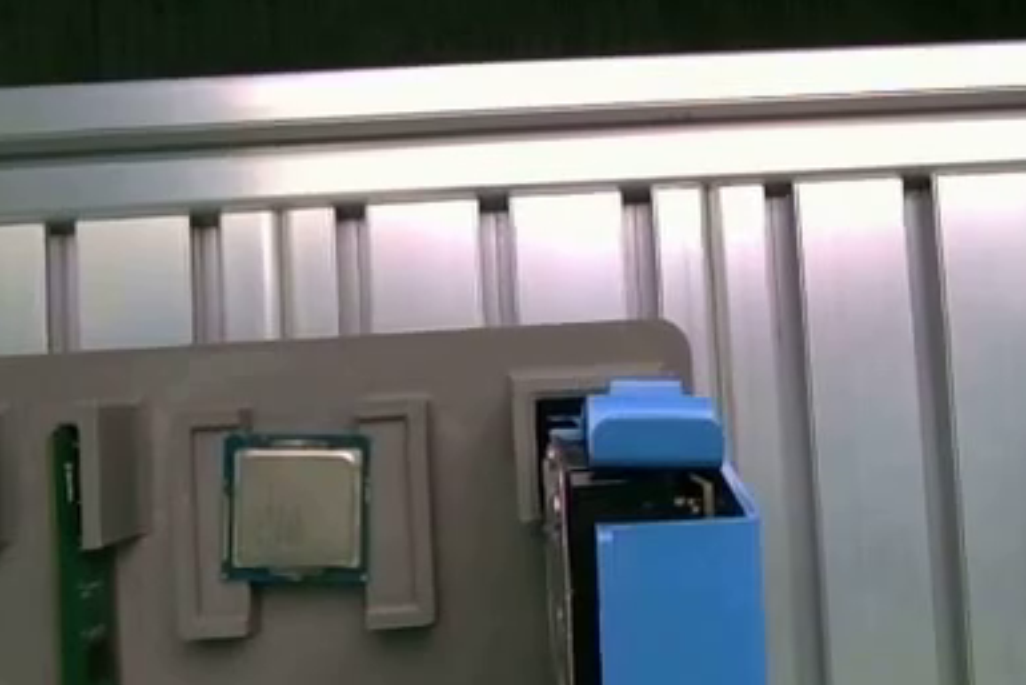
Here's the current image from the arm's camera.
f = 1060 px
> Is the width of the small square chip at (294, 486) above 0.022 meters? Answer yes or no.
Yes
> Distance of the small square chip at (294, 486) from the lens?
I'd say 10.4 inches.
